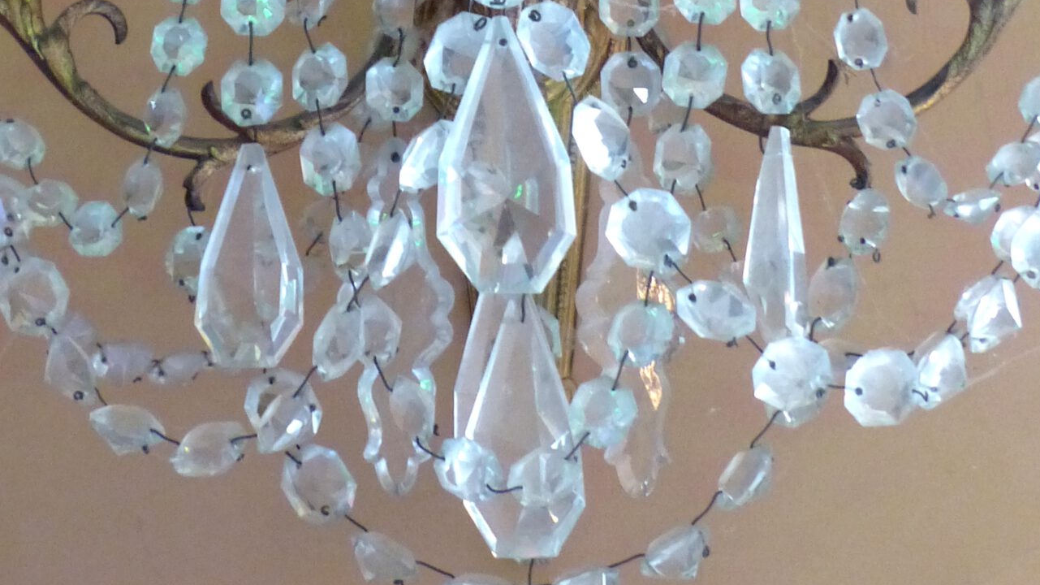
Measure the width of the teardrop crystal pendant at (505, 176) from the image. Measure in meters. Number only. 0.04
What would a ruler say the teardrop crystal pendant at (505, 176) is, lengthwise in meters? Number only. 0.09
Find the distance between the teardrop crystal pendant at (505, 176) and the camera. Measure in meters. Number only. 1.32
